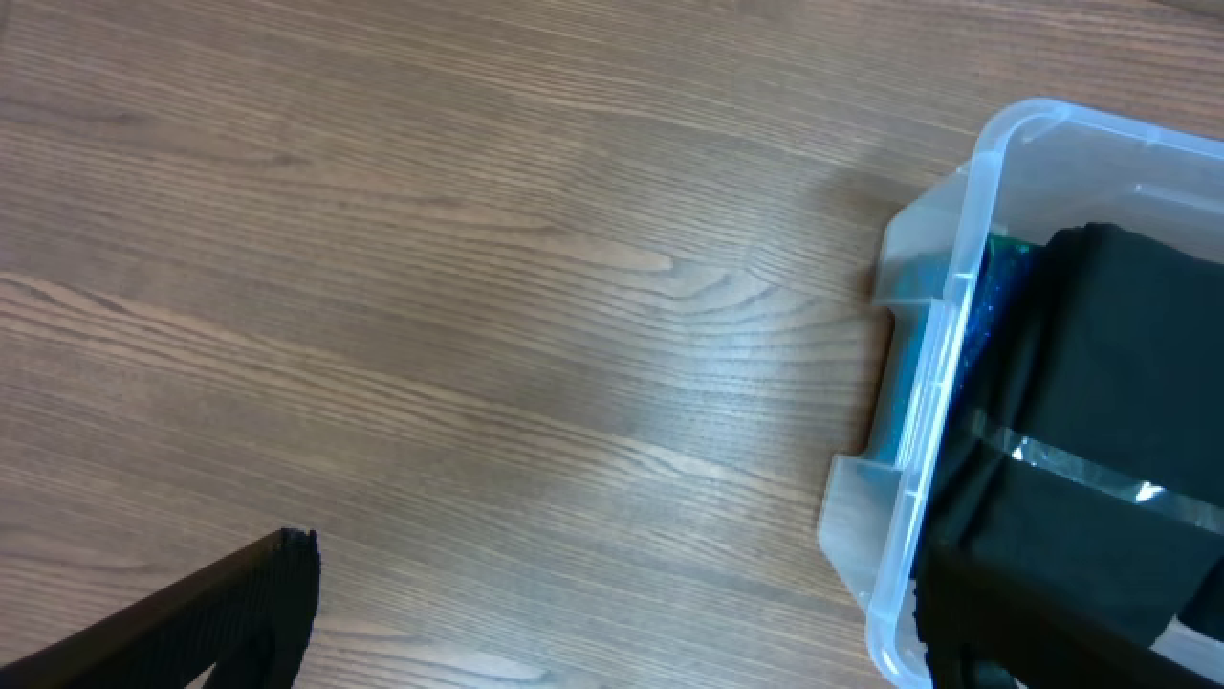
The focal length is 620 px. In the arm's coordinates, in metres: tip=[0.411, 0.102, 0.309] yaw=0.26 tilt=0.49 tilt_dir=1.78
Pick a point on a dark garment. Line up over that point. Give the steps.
Dark garment: at (1098, 374)
Where the gripper would land: (600, 413)
Error right in the picture: about 0.261 m
Error up in the picture: about 0.029 m
Picture right, in the arm's axes = (cos(yaw), sin(yaw)) = (cos(0.26), sin(0.26)) = (0.966, 0.257)
Picture up, in the arm's axes = (-sin(yaw), cos(yaw)) = (-0.257, 0.966)
Move = error right * picture right + error up * picture up = 0.261 * (0.966, 0.257) + 0.029 * (-0.257, 0.966) = (0.245, 0.095) m
Goal = tip + move = (0.411, 0.102) + (0.245, 0.095) = (0.656, 0.197) m
Distance to move = sqrt(0.245^2 + 0.095^2) = 0.263 m
Already lined up (within 0.02 m)? 0.263 >= 0.02, so no
